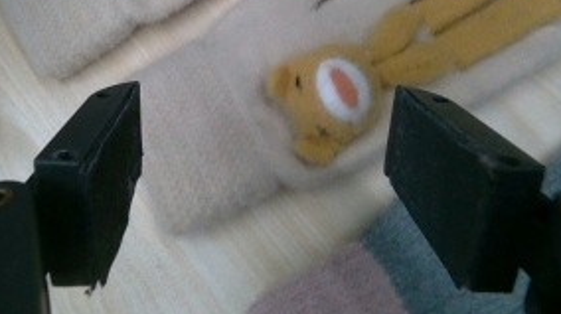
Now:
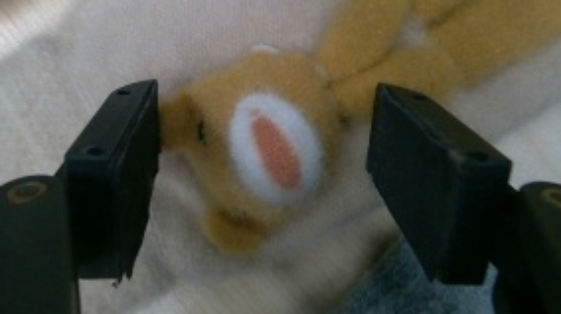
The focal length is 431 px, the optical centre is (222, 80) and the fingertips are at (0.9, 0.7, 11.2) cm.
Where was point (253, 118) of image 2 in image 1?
[330, 69]
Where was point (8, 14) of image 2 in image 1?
[169, 32]
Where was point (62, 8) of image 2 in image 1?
[204, 27]
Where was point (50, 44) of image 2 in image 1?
[201, 43]
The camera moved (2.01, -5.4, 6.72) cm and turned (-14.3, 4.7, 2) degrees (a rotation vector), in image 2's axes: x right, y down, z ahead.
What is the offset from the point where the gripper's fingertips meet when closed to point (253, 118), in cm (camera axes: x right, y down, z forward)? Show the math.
Match in image 1: (330, 69)
Lens distortion: small
Corrected for the turn = (330, 69) rotated by (14.3, -4.7, -2) degrees = (294, -44)
Parallax in y = -44 − 118 = -162 px
Pixels from centre = -44 − 80 = -124 px
Depth = (focal length × move down − pixels from centre × move ahead) ÷ parallax = (431 × (-5.4) − (-124) × 6.72) ÷ (-162) = (-2327.4 − (-833.28)) ÷ (-162) = -1494.12 ÷ (-162) = 9.2 cm
Right of the camera = (x − centre x) × depth ÷ focal length = (253 − 222) × 9.2 ÷ 431 = 0.7 cm
Down from the camera = (y − centre y) × depth ÷ focal length = (118 − 80) × 9.2 ÷ 431 = 0.8 cm
Offset = (right, down, depth) − fingertips = (0.7, 0.8, 9.2) − (0.9, 0.7, 11.2) = (-0.2, 0.1, -2.0) cm
If I closed now, would that point be between the fingertips? yes
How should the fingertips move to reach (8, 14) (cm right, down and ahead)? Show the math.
Match in image 1: (169, 32)
Lens distortion: small
Corrected for the turn = (169, 32) rotated by (14.3, -4.7, -2) degrees = (124, -81)
Parallax in x = 124 − 8 = 116 px
Pixels from centre = 124 − 222 = -98 px
Depth = (focal length × move right − pixels from centre × move ahead) ÷ parallax = (431 × 2.01 − (-98) × 6.72) ÷ 116 = (866.31 − (-658.56)) ÷ 116 = 1524.87 ÷ 116 = 13.1 cm
Right of the camera = (x − centre x) × depth ÷ focal length = (8 − 222) × 13.1 ÷ 431 = -6.5 cm
Down from the camera = (y − centre y) × depth ÷ focal length = (14 − 80) × 13.1 ÷ 431 = -2.0 cm
Offset = (right, down, depth) − fingertips = (-6.5, -2.0, 13.1) − (0.9, 0.7, 11.2) = (-7.4, -2.7, 1.9) cm
If I closed now, would that point be between the fingertips? no
